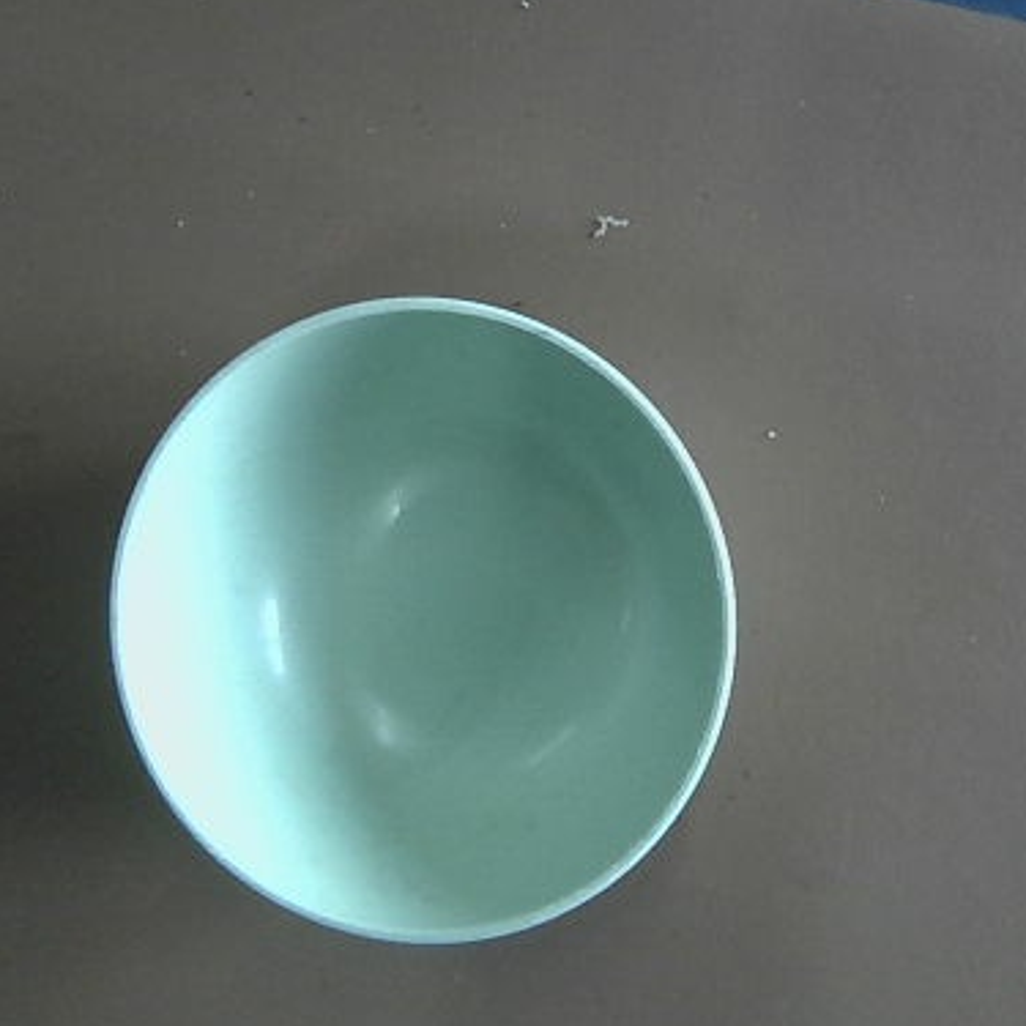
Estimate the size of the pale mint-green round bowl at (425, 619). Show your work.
Physical size ≈ 13.4 cm
Edges: (422, 299), (422, 942)
Size in the image = 942 − 299 = 643 px
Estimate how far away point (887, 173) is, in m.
0.31
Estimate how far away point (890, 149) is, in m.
0.31
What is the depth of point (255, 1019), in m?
0.33
